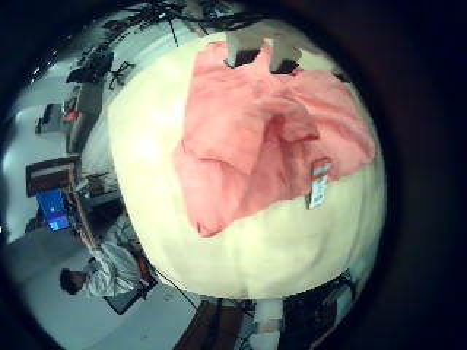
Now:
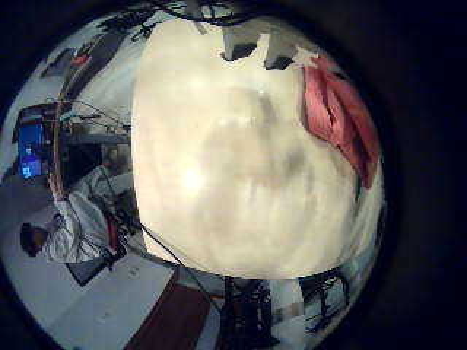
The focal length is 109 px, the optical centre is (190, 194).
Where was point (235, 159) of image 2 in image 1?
[180, 237]
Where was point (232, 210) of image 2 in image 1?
[191, 261]
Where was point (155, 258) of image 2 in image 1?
hidden
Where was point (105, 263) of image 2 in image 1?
[140, 293]
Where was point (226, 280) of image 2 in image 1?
[219, 299]
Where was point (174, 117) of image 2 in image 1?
[146, 215]
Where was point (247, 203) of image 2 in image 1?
[196, 257]
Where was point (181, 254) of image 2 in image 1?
[179, 283]
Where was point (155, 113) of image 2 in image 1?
[137, 211]
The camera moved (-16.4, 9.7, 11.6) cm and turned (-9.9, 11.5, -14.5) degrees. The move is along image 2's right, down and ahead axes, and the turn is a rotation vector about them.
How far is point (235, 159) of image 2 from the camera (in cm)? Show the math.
Match in image 1: (180, 237)
Lens distortion: small
Without the rotation = (180, 237) rotated by (9.9, -11.5, 14.5) degrees = (150, 212)
Parallax in x = 150 − 235 = -85 px
Pixels from centre = 150 − 190 = -40 px
Depth = (focal length × move right − pixels from centre × move ahead) / parallax = (109 × (-16.4) − (-40) × 11.6) / (-85) = (-1787.6 − (-464)) / (-85) = -1323.6 / (-85) = 15.6 cm
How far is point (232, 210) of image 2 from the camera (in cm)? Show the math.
Match in image 1: (191, 261)
Lens distortion: too large to triangulate
Depth ≈ 17.3 cm
